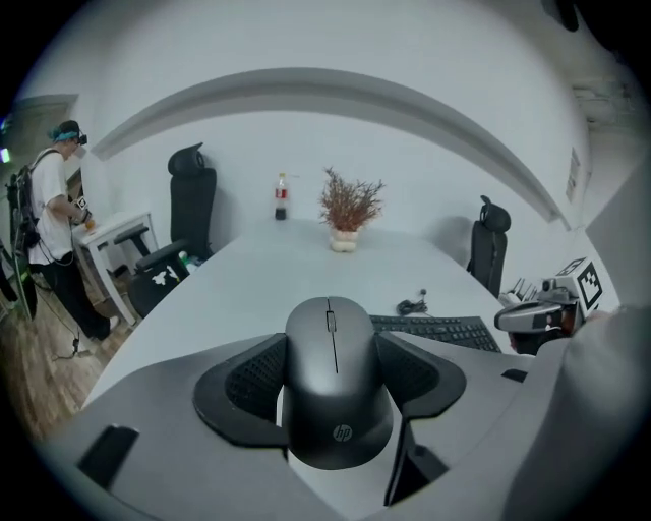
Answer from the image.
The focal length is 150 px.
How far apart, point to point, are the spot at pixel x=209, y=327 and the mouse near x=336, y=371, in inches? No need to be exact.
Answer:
10
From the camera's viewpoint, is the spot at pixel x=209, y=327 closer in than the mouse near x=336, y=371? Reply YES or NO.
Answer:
NO
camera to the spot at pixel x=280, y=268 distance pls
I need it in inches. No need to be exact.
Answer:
16
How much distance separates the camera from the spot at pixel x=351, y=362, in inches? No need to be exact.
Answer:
3
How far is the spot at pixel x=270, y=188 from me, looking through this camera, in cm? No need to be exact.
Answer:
77
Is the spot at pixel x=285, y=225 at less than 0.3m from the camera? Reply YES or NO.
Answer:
NO
